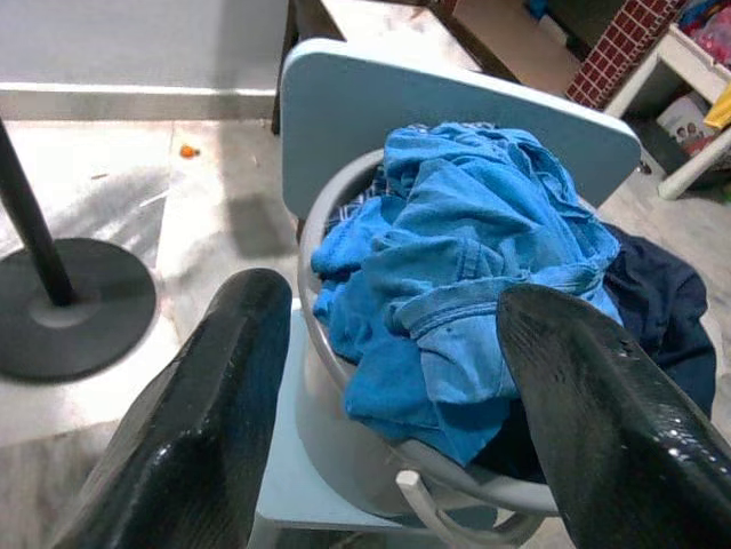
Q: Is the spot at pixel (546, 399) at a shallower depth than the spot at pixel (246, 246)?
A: yes
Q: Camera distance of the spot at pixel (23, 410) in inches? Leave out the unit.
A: 29.6
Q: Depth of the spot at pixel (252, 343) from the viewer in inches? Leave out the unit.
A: 2.8
